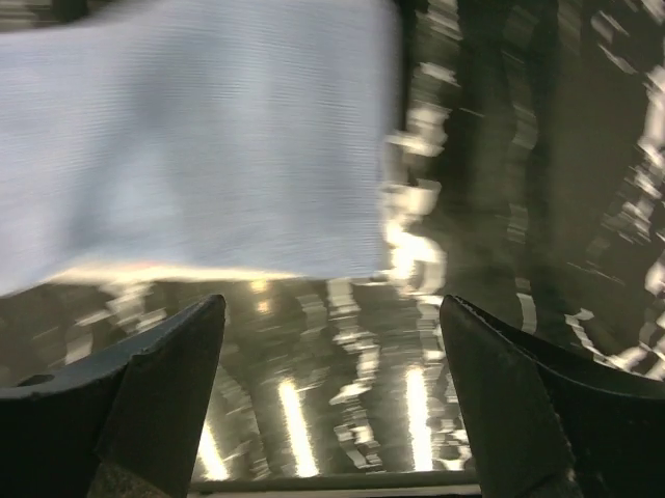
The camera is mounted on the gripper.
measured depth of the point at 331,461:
29 cm.
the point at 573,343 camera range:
24 cm.
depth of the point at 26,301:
26 cm.
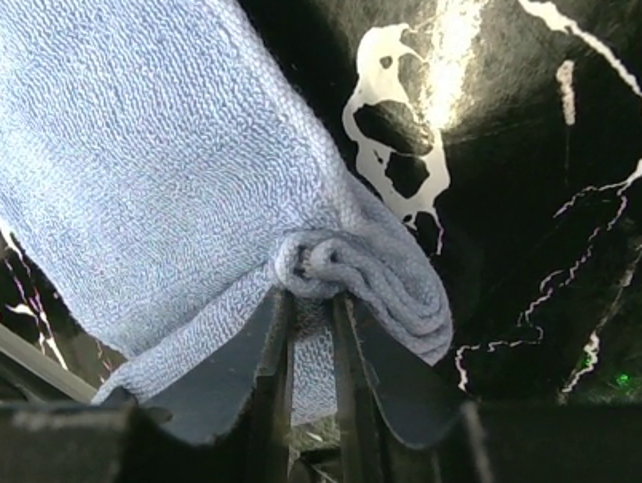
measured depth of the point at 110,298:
19 cm.
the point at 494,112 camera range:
11 cm.
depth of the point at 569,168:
11 cm.
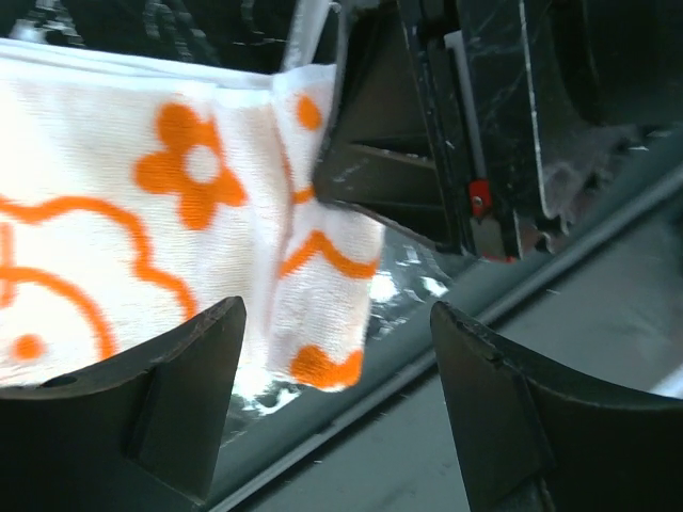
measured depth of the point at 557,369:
9 cm.
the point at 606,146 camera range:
9 cm.
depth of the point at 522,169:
7 cm.
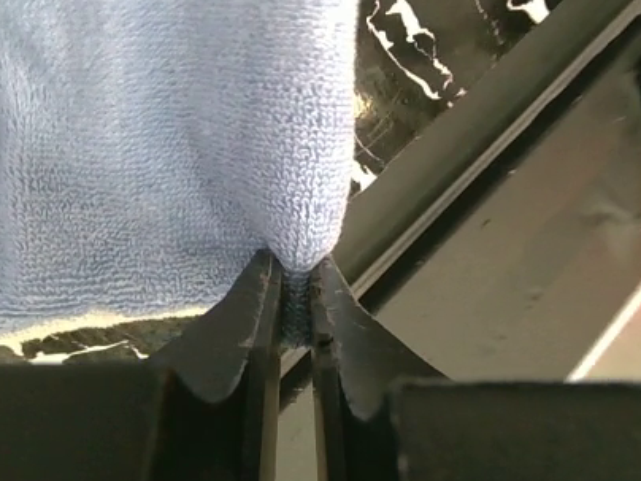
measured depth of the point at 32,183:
15 cm.
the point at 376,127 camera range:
22 cm.
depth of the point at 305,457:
23 cm.
